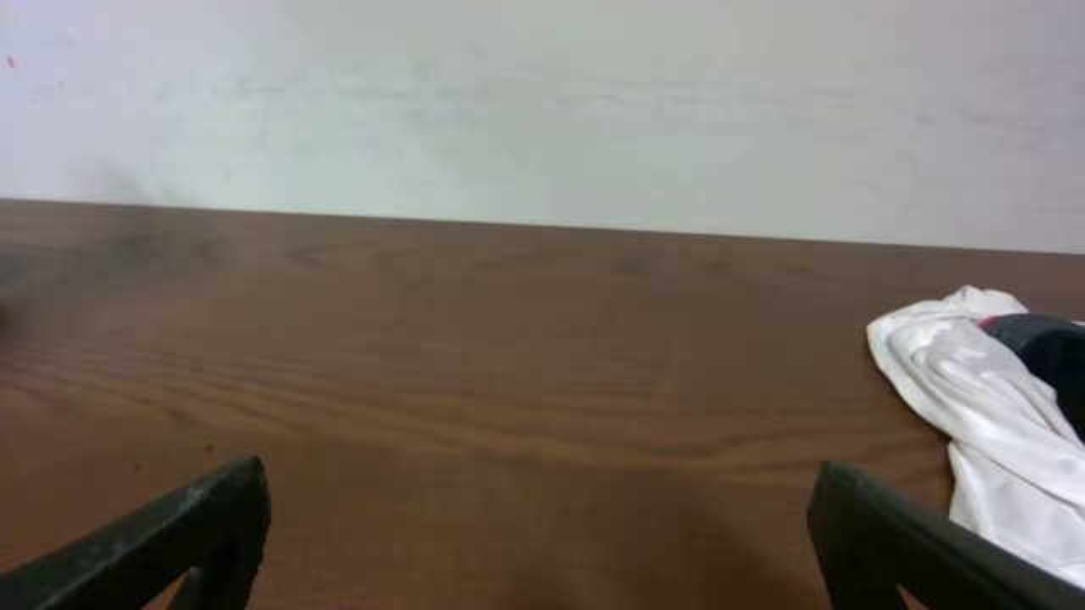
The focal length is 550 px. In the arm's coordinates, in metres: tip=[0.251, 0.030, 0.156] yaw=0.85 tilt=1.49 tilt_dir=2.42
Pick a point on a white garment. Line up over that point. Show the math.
White garment: at (973, 399)
Spot straight below the gripper: below the image
Offset right in the image: about 0.255 m
Offset up in the image: about 0.192 m
Image right, in the arm's axes = (cos(yaw), sin(yaw)) = (cos(0.85), sin(0.85)) = (0.660, 0.751)
Image up, in the arm's axes = (-sin(yaw), cos(yaw)) = (-0.751, 0.660)
Move = offset right * image right + offset up * image up = 0.255 * (0.660, 0.751) + 0.192 * (-0.751, 0.660) = (0.024, 0.318) m
Target = tip + move = (0.251, 0.030) + (0.024, 0.318) = (0.275, 0.348) m
Length of the move = sqrt(0.024^2 + 0.318^2) = 0.319 m
Lined up already (within 0.02 m)? 0.319 >= 0.02, so no
